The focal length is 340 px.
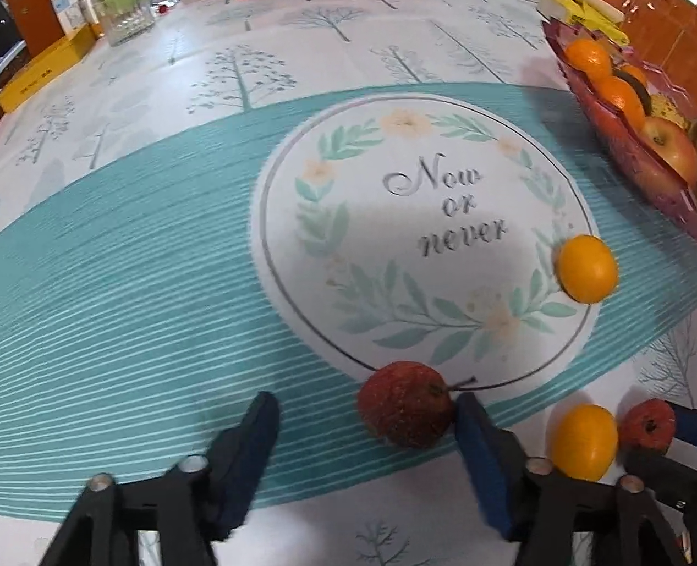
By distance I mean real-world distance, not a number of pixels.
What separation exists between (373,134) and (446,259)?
0.09 meters

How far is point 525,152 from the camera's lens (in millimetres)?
193

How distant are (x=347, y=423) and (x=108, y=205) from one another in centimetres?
19.5

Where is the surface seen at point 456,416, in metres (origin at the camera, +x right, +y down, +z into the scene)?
(0.037, 0.045, 0.105)

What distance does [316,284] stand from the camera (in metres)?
0.15

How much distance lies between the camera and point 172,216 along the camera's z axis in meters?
0.17

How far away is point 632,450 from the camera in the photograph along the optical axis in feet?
0.34

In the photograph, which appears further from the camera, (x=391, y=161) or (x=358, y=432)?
(x=391, y=161)

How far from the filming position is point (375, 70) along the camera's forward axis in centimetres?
22.7

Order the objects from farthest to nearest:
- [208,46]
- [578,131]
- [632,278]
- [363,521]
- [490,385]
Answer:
[208,46] > [578,131] > [632,278] > [490,385] > [363,521]

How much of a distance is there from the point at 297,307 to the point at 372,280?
0.116 feet

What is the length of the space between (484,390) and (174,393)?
13.6cm

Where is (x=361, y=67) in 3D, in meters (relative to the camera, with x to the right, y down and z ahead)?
(0.009, -0.171, 0.229)

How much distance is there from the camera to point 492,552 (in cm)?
10.0

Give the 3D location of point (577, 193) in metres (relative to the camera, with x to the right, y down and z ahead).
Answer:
(0.149, -0.063, 0.181)

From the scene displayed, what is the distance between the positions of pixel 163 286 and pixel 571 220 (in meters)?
0.23

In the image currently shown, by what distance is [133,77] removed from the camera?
249 mm

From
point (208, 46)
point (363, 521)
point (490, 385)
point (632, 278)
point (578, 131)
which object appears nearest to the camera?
point (363, 521)

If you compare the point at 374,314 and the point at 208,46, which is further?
the point at 208,46

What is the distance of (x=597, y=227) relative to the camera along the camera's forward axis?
17.0 centimetres

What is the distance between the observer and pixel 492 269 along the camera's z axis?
155 millimetres

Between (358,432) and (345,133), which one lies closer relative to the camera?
(358,432)

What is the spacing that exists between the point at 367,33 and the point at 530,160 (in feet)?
0.66
